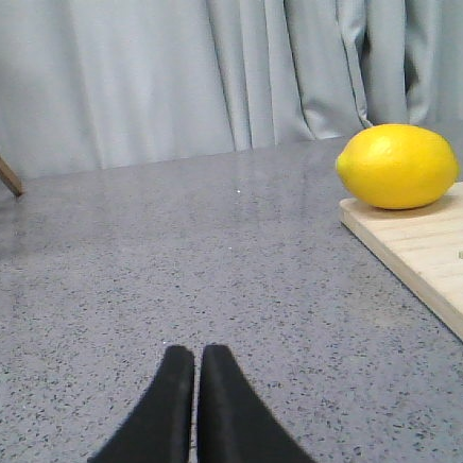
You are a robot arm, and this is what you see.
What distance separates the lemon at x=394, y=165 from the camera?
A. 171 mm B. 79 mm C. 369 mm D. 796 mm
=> C.
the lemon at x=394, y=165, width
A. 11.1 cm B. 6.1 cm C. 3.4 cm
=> B.
